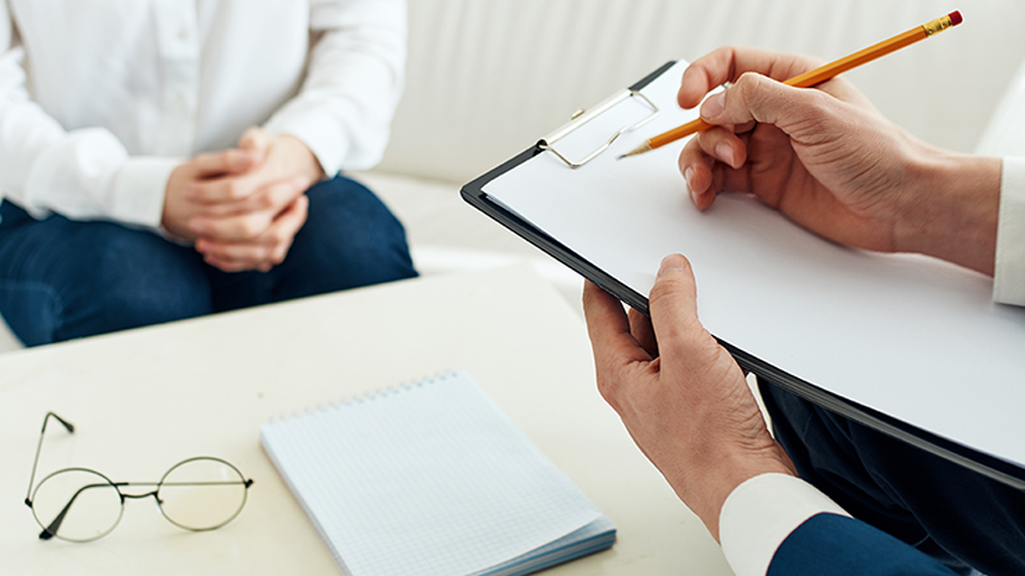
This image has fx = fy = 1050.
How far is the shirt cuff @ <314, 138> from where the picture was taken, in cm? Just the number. 89.4
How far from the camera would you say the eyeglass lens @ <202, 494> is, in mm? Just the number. 607
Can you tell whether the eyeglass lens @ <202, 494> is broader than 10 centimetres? Nope.
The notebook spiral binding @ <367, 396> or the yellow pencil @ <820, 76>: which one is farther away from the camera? notebook spiral binding
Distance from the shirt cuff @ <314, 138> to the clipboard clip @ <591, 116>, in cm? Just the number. 37.0
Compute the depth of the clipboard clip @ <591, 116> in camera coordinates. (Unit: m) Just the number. 0.593
